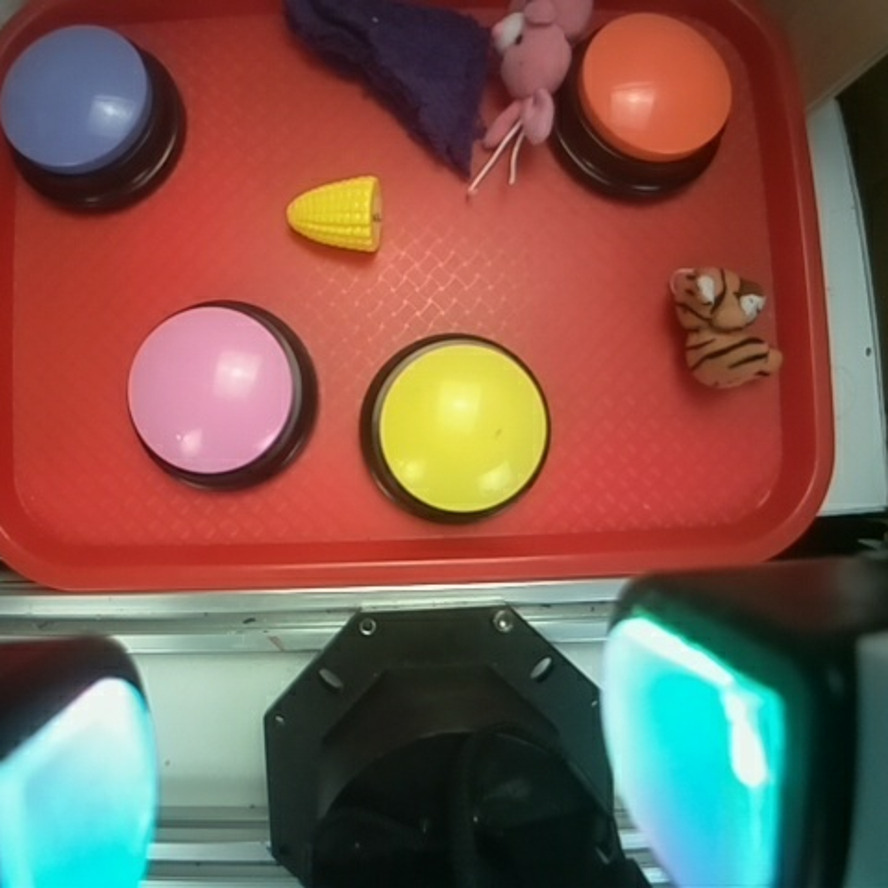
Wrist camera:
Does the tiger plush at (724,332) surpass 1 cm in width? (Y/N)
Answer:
Y.
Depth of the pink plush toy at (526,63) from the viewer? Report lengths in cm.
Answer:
About 27 cm.
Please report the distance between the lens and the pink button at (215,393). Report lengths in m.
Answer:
About 0.25 m.
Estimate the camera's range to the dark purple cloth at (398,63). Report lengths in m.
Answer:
About 0.27 m.
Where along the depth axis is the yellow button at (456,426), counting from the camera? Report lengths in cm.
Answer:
About 25 cm.
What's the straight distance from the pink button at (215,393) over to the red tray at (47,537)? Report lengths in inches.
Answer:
About 4 in.
